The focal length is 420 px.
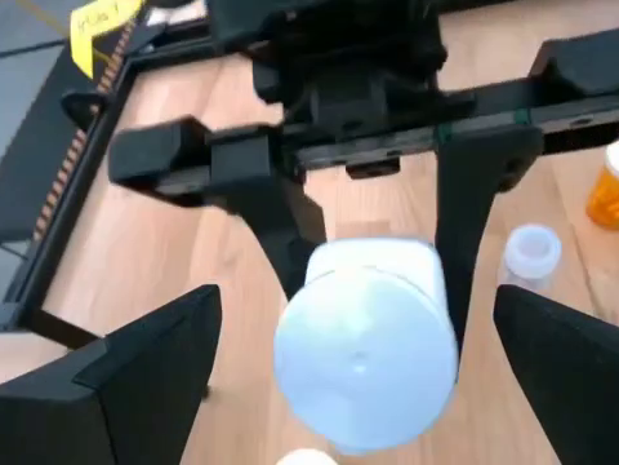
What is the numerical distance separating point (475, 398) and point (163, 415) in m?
0.254

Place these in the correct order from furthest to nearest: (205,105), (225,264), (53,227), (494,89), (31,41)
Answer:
1. (31,41)
2. (205,105)
3. (53,227)
4. (225,264)
5. (494,89)

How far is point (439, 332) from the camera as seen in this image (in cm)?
8.3

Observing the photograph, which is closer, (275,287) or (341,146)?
(341,146)

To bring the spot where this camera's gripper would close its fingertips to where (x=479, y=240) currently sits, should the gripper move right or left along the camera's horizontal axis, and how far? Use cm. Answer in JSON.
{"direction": "right", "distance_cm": 3.9}

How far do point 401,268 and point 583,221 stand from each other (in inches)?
11.63

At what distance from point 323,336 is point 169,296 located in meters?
0.329

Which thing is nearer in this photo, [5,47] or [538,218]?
[538,218]

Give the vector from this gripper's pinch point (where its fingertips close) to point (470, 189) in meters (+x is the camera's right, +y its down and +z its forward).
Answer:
(0.035, -0.033, 0.013)

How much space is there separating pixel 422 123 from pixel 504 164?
0.031 m

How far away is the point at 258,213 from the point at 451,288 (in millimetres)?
66

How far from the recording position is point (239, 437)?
0.996 ft

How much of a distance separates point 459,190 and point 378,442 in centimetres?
7.3

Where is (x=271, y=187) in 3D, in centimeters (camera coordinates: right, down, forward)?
(-1.2, -1.4, 13.2)

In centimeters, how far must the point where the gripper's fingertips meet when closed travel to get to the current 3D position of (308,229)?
4.5

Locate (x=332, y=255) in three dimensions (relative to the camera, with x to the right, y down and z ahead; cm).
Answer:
(0.6, 0.6, 10.6)

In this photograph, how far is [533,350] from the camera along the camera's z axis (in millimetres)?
88

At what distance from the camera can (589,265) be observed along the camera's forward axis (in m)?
0.301

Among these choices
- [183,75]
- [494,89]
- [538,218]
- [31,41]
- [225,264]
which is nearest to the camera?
[494,89]

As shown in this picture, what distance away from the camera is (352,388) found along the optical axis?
0.288 ft

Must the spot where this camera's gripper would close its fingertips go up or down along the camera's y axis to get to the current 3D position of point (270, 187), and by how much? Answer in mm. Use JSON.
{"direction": "up", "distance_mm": 34}

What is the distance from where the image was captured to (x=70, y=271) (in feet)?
1.427

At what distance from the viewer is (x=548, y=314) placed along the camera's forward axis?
0.274 feet

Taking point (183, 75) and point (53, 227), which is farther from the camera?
point (183, 75)

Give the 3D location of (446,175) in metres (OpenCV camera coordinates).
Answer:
(0.040, -0.017, 0.121)

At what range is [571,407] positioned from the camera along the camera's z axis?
77 millimetres

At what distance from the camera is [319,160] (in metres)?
0.151
